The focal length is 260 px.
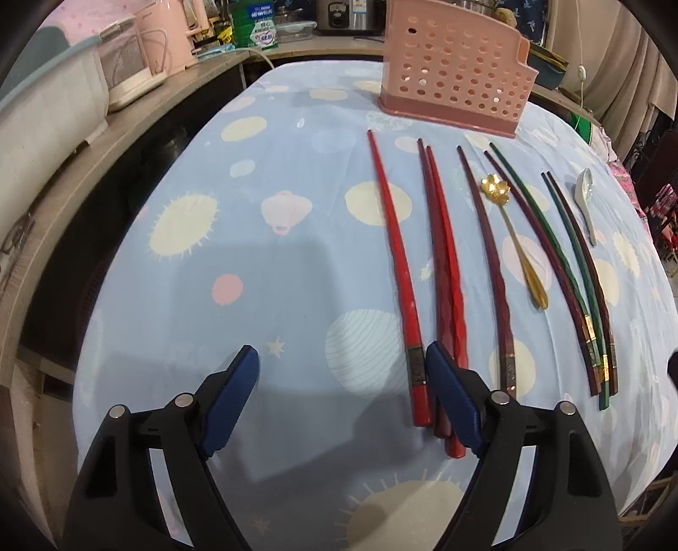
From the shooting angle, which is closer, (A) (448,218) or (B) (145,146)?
(A) (448,218)

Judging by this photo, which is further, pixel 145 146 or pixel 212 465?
pixel 145 146

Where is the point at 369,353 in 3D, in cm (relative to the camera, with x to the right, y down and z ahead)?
(1.4, 3.8, 12.2)

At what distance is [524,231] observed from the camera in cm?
16.3

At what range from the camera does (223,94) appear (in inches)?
19.06

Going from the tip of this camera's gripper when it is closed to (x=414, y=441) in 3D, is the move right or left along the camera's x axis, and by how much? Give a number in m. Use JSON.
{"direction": "right", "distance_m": 0.034}

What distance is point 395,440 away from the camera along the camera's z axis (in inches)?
3.93

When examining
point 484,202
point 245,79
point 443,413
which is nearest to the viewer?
point 443,413

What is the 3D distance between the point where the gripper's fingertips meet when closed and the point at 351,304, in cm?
2.1

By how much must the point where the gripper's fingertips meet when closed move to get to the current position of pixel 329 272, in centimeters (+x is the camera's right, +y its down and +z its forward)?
(-0.5, -3.6, 1.4)

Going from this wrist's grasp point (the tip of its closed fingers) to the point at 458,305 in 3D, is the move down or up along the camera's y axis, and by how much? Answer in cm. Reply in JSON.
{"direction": "up", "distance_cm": 1.8}

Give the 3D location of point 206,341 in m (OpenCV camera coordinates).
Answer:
(-0.071, 0.036, 0.124)

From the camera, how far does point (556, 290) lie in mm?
137

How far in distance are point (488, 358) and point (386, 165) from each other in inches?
6.25

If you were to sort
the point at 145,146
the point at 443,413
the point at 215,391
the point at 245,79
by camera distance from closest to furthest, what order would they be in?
the point at 215,391 → the point at 443,413 → the point at 145,146 → the point at 245,79

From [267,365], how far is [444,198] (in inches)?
6.37

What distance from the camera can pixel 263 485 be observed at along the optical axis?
88 millimetres

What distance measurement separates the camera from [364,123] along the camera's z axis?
23.3 centimetres

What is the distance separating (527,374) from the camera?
111 millimetres

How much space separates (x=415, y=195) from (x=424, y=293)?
7.9 cm

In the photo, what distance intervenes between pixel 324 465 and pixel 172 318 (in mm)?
115

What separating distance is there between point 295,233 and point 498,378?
0.476 ft

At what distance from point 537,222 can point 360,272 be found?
0.511ft

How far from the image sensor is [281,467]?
9.3 cm

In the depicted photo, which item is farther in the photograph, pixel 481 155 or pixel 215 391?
pixel 481 155

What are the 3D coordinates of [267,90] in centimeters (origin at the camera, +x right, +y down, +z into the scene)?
(-10.4, -26.6, 29.6)

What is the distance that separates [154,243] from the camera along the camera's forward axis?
6.29 inches
